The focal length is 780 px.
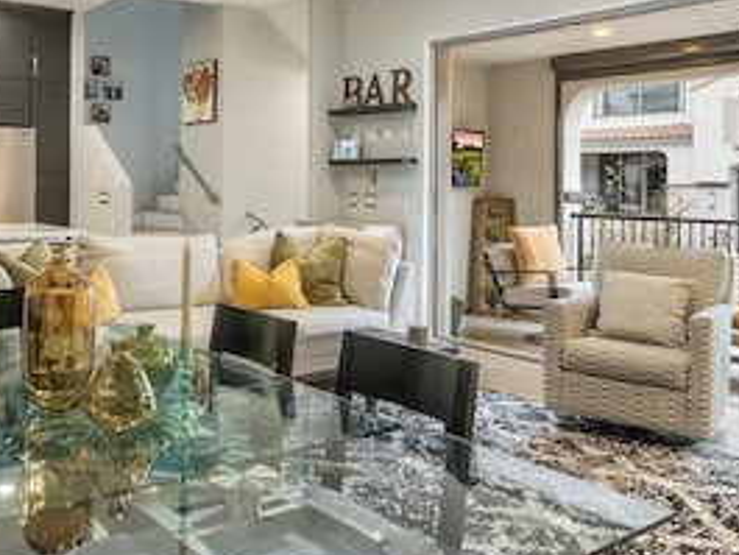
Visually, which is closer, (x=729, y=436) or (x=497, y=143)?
(x=729, y=436)

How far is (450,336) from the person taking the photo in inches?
258

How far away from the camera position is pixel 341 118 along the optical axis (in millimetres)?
6732

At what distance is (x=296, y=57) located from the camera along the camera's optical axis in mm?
7536

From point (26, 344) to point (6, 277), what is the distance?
6.45 ft

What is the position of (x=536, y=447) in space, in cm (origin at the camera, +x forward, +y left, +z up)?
(403, -74, -77)

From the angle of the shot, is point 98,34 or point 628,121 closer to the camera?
point 98,34

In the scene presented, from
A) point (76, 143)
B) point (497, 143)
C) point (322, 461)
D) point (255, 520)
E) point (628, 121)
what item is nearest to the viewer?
point (255, 520)

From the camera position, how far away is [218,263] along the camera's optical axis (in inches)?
192

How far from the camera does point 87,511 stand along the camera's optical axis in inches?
59.1

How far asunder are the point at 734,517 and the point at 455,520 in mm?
2115

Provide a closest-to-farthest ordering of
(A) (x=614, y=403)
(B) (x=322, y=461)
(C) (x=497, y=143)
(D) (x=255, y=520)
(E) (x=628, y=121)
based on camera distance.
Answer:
(D) (x=255, y=520) < (B) (x=322, y=461) < (A) (x=614, y=403) < (C) (x=497, y=143) < (E) (x=628, y=121)

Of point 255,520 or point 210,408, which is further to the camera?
point 210,408

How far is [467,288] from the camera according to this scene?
865cm

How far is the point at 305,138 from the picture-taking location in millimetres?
7302

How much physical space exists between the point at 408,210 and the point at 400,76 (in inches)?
42.3

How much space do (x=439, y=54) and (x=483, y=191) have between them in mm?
2896

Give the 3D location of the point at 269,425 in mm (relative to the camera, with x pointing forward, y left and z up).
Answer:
(2092, 275, -379)

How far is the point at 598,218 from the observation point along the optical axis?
28.6 ft

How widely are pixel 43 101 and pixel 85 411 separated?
6177 millimetres

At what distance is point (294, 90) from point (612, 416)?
183 inches

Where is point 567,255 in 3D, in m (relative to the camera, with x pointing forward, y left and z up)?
(8.81, -2.00, 0.29)

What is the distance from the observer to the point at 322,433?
208 cm
